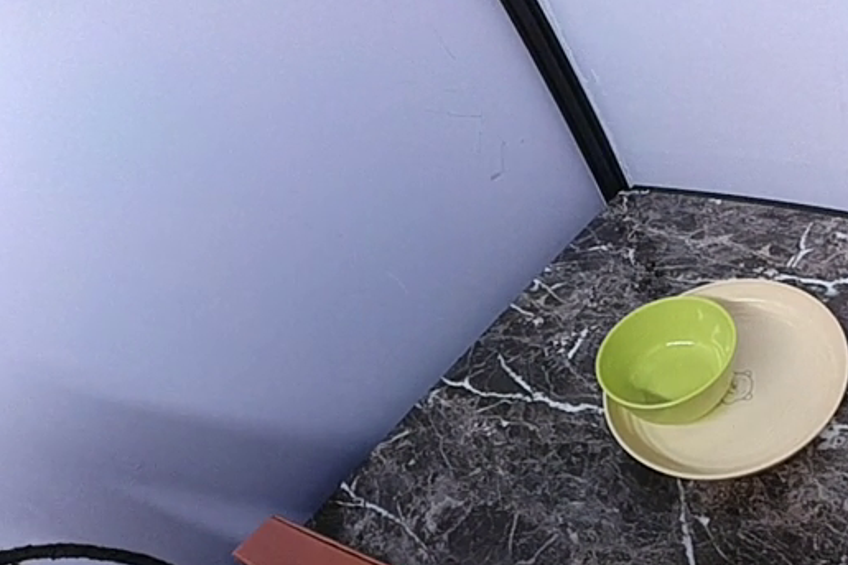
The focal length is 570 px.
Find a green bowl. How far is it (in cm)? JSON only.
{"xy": [664, 361], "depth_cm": 45.7}
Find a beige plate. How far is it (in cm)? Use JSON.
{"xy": [792, 353], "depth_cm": 40.9}
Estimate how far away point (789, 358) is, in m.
0.41
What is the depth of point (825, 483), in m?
0.34
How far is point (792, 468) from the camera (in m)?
0.36
